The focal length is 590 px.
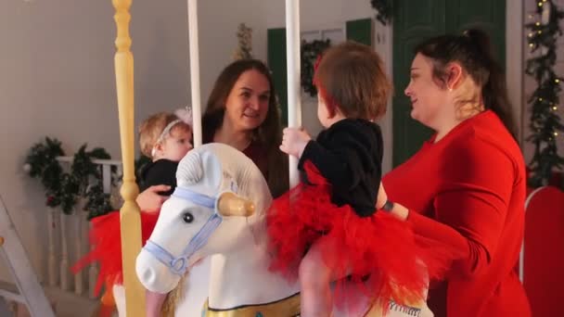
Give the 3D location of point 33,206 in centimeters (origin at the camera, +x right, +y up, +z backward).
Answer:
(-143, -28, -341)

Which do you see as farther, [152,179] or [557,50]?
[557,50]

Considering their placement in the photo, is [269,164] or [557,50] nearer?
[269,164]

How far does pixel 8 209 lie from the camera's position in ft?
10.8

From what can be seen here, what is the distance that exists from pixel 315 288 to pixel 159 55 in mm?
3517

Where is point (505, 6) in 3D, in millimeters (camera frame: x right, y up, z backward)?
(1511, 1033, -4004)

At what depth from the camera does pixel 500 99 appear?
138 centimetres

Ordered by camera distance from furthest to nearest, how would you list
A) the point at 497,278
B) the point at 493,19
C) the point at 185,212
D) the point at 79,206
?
1. the point at 493,19
2. the point at 79,206
3. the point at 497,278
4. the point at 185,212

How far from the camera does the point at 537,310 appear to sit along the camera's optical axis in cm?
250

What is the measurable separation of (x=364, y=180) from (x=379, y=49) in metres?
3.85

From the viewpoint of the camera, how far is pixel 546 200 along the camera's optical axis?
2488 millimetres

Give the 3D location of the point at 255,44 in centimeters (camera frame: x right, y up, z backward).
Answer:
(-23, 98, -505)

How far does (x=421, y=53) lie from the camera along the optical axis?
1371 millimetres

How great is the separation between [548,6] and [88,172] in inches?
109

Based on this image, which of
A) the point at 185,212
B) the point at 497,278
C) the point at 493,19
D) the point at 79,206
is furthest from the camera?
the point at 493,19

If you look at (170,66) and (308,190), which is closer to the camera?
(308,190)

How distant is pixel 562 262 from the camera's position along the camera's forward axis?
2.51 meters

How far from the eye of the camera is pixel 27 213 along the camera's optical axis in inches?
133

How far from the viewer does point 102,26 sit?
3744mm

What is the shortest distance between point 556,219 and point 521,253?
0.31 meters

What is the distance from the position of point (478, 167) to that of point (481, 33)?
32cm

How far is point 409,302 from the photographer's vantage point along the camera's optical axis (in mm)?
993

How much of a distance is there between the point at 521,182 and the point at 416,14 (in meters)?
3.27
